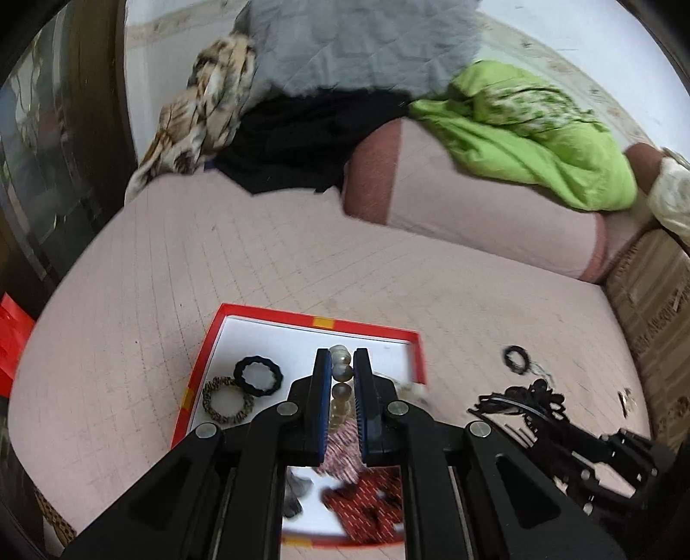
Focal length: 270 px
- the surface at (541, 212) z-depth: 49.4 centimeters
- greater camera distance (the surface at (439, 113), the surface at (480, 330)): the surface at (439, 113)
- measured depth of the surface at (417, 96): 49.4 centimeters
- viewer distance to the surface at (499, 198): 49.7 centimeters
